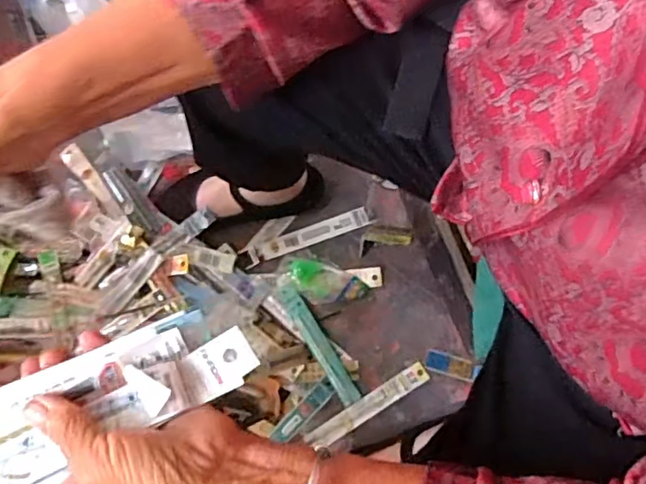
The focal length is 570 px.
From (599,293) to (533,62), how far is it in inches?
3.86

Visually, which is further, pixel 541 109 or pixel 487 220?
pixel 487 220

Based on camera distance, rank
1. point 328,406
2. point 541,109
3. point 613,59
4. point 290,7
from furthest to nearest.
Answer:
point 328,406 → point 290,7 → point 541,109 → point 613,59

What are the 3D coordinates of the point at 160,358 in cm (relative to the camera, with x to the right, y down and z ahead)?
(-8.5, 6.1, 30.2)

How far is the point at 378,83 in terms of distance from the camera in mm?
396

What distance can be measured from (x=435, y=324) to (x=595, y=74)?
0.573 m

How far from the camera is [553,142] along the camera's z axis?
0.795 ft

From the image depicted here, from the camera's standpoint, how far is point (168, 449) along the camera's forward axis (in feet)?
0.891

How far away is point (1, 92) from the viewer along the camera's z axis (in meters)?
0.259

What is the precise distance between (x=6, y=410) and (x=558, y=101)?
0.291 m

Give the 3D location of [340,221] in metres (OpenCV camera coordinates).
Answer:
(0.025, -0.029, 0.799)

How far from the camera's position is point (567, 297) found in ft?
0.858

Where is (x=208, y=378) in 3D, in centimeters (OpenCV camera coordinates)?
(-6.1, 7.2, 30.5)

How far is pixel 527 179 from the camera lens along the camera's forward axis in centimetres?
26.0

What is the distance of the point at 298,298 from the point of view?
2.514ft

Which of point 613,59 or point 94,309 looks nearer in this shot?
point 613,59

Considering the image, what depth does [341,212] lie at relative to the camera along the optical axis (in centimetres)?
80.4

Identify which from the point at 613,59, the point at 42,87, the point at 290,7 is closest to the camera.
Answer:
the point at 613,59

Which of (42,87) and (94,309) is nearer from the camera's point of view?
(42,87)

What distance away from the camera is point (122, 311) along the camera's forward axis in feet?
2.452

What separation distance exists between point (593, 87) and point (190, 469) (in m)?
0.237

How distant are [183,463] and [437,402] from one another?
0.527 metres

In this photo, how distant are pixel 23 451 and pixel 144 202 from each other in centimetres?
53.4
